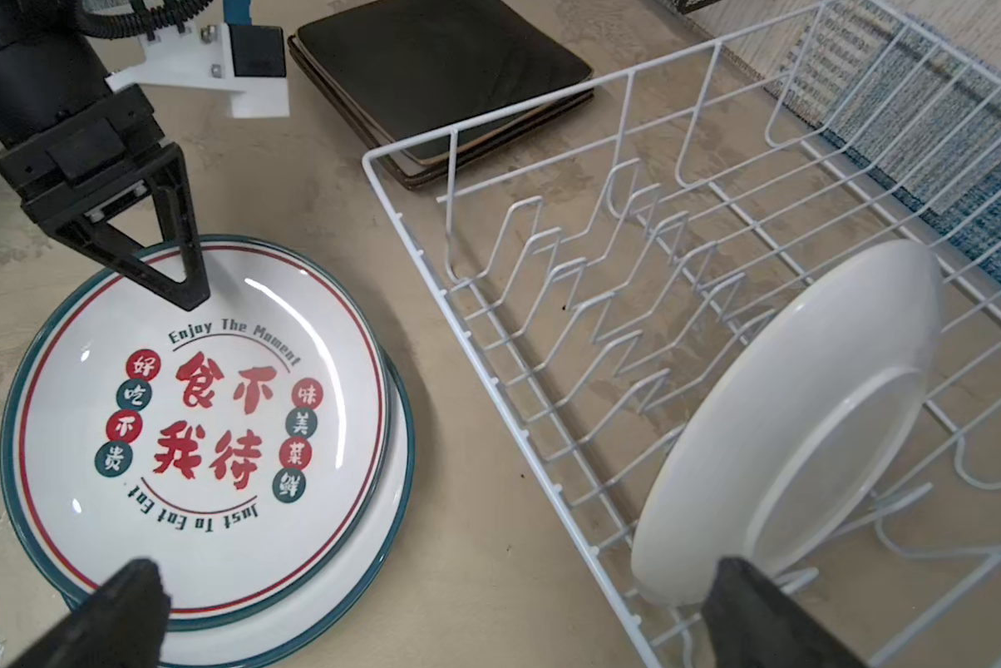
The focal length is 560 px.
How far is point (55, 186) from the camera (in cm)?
24.0
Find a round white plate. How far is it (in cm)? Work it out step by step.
Position in the image: (798, 428)
Opposite edges: (656, 600), (936, 263)
Apparent size = √((936 − 656)² + (600 − 263)²) = 438 px
Real size ≈ 17.6 cm
Distance from the camera = focal length × real size ÷ apparent size = 560 × 17.6 ÷ 438 = 22.5 cm
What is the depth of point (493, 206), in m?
0.467
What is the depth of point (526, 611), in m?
0.309
